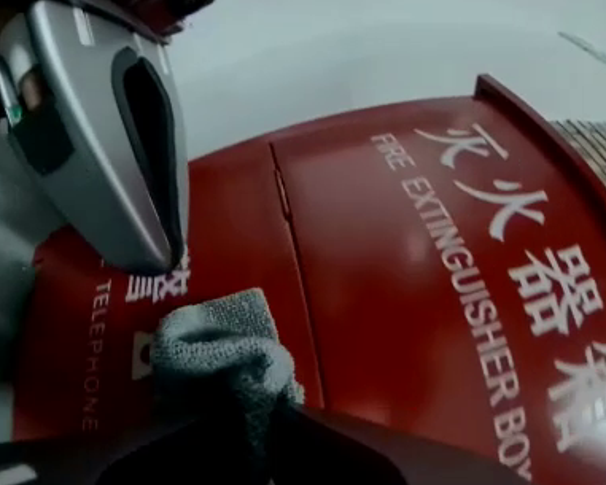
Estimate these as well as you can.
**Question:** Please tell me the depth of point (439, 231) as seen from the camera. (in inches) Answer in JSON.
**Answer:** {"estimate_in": 5.2}

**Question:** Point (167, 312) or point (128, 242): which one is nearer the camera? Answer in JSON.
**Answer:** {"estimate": "point (128, 242)"}

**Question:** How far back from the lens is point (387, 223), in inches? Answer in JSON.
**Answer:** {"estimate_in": 5.6}

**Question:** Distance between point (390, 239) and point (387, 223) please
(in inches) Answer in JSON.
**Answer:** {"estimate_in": 0.4}

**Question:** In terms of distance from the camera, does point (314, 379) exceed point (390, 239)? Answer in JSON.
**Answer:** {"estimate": false}

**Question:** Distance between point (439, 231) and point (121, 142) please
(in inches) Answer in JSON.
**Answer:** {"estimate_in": 6.0}

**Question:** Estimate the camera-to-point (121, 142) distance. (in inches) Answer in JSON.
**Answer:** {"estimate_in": 2.4}

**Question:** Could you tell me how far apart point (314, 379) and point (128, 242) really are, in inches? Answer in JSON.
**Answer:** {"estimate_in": 3.9}

